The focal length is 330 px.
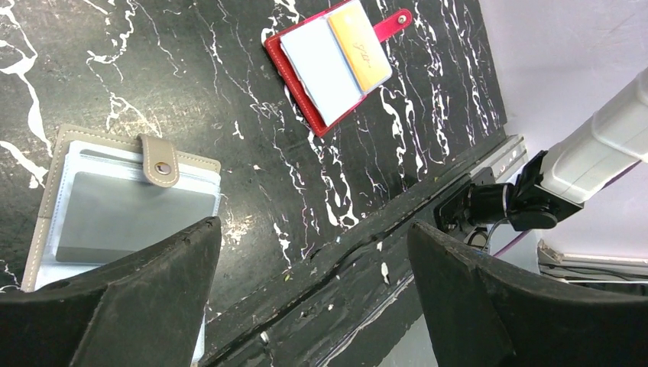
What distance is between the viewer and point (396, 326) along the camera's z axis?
0.39 m

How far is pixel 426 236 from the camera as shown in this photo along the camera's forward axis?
125 mm

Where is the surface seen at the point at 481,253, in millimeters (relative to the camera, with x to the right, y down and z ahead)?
(51, 21, 102)

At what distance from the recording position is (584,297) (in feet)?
0.20

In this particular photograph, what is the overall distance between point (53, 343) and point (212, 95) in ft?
0.78

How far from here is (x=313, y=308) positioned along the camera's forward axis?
1.049ft

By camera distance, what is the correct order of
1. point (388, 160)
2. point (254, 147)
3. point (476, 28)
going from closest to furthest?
point (254, 147)
point (388, 160)
point (476, 28)

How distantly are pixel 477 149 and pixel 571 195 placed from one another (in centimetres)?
20.2

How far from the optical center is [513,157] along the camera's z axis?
65.9 cm

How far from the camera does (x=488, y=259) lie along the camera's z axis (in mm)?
96

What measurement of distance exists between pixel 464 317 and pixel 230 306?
213 mm

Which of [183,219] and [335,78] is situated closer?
[183,219]

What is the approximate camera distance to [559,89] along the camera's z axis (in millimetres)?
619

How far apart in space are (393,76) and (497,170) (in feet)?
1.06

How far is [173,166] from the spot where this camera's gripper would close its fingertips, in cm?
11.3

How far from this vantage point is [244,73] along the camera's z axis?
289 mm

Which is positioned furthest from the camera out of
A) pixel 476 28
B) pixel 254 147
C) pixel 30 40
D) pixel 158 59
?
pixel 476 28

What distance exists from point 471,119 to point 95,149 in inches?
21.78

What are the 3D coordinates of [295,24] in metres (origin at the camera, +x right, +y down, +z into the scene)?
(-0.023, -0.164, 0.331)

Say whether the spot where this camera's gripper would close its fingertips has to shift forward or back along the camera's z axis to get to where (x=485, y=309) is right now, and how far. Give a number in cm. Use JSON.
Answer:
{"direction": "back", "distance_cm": 6.8}

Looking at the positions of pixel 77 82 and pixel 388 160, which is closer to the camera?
pixel 77 82

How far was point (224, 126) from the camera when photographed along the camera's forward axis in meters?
0.27

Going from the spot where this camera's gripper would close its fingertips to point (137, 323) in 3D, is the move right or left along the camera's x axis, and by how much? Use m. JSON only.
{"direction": "left", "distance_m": 0.043}

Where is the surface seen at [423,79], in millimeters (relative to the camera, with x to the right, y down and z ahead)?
(154, -155, 478)

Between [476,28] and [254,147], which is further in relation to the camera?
[476,28]

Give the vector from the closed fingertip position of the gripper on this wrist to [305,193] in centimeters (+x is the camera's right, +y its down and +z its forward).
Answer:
(-1.0, -1.1, 17.3)

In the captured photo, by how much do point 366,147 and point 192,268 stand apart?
29.6 cm
